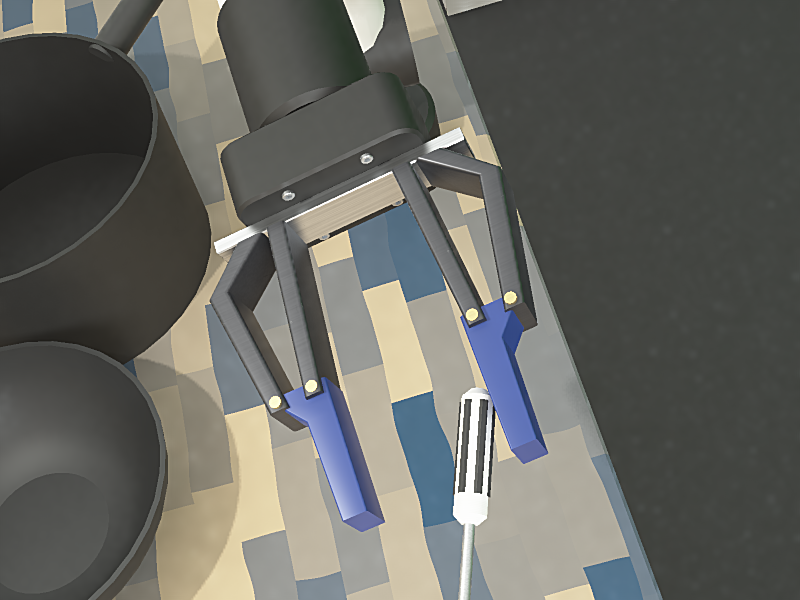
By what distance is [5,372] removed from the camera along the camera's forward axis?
2.308ft

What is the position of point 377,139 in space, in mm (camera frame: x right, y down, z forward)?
(-9, -61, 455)

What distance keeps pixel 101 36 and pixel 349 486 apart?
1.443 feet

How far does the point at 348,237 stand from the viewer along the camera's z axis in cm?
77.9

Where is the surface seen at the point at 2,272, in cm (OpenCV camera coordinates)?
(-26.9, -1.9, 80.8)

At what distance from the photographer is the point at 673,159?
1.58 meters

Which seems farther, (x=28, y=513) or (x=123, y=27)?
(x=123, y=27)

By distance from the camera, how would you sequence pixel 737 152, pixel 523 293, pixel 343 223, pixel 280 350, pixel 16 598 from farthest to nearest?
pixel 737 152 → pixel 280 350 → pixel 16 598 → pixel 343 223 → pixel 523 293

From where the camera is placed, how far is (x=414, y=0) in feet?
2.93

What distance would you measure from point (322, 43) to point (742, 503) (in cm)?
97.3

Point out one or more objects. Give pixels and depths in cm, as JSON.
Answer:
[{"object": "screwdriver", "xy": [472, 474], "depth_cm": 41.5}]

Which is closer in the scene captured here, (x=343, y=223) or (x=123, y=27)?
(x=343, y=223)

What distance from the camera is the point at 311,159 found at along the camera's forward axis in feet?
1.51

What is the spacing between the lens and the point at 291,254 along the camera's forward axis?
1.520ft

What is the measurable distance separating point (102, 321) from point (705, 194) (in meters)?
1.02

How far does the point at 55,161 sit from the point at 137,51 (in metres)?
0.12

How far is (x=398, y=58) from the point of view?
2.340 feet

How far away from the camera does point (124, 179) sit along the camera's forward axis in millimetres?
836
